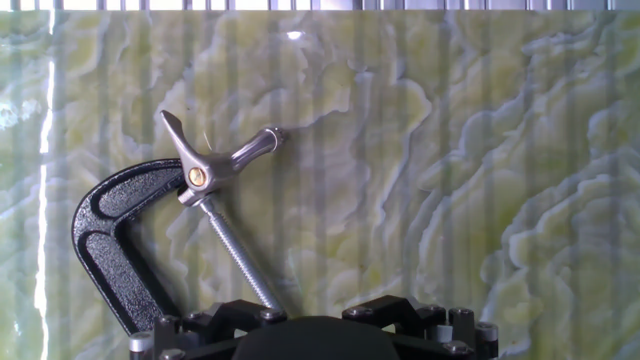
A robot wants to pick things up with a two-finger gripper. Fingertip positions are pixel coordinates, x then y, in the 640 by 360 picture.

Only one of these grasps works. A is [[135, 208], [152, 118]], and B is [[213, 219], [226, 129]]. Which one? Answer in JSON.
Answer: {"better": "B", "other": "misses"}

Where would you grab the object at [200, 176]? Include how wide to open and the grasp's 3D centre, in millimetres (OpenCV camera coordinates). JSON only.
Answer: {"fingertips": [[215, 208], [224, 141]], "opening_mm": 56, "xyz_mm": [-86, -2, 378]}

